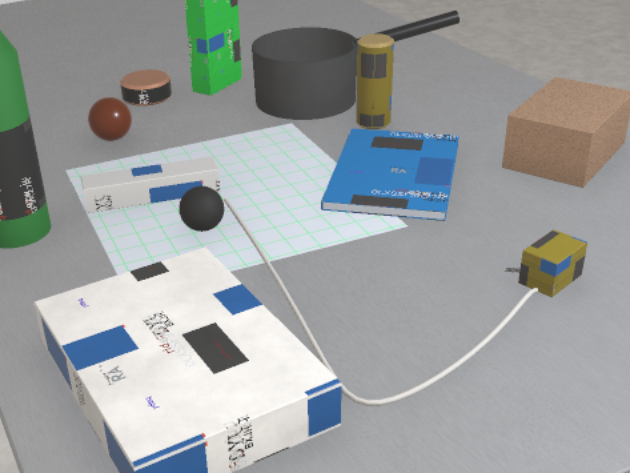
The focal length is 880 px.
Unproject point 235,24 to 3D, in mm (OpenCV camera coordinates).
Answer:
(-136, -360, 1497)

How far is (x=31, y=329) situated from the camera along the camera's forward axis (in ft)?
3.033

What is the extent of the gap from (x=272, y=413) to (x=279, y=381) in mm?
38

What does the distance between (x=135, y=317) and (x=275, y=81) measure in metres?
0.623

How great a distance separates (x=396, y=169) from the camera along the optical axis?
1.211m

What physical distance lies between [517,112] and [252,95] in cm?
47.5

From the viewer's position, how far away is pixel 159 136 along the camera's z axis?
135.1 centimetres

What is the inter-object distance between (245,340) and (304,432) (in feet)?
0.346

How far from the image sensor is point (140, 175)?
3.801 feet

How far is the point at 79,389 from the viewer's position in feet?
2.609

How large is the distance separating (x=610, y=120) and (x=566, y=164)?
0.085 m

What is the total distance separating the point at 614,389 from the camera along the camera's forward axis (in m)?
0.843

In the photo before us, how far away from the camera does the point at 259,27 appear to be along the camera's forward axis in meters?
1.804

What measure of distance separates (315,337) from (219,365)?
0.150m

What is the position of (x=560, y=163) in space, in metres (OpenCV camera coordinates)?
(0.320, -0.096, 1.190)

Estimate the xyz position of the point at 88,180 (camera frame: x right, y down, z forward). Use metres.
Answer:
(-0.301, -0.075, 1.147)

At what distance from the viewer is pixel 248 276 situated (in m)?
1.012

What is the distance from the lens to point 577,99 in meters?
1.242
